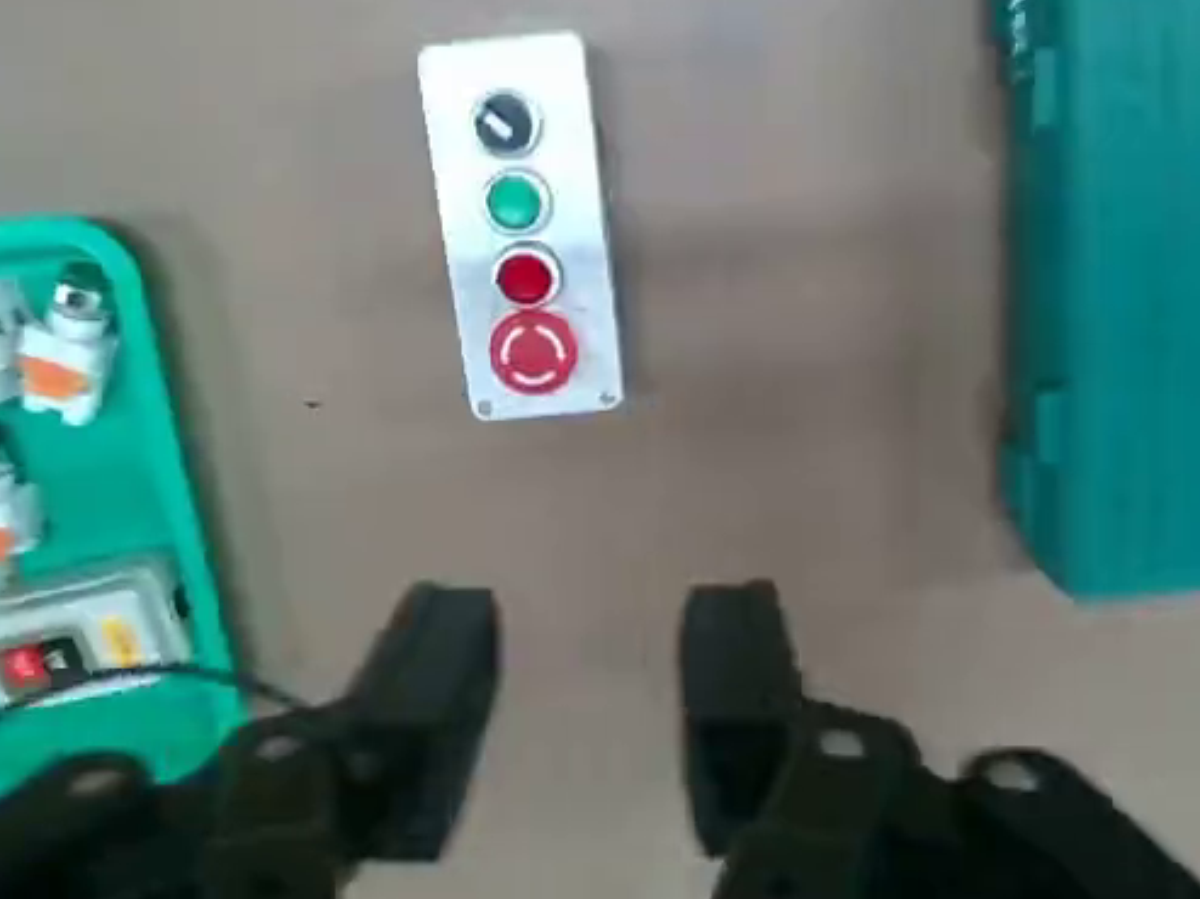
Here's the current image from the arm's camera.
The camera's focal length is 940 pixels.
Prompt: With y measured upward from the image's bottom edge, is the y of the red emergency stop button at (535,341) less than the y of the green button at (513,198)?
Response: yes

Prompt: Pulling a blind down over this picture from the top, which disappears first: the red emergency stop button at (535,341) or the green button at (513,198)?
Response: the green button

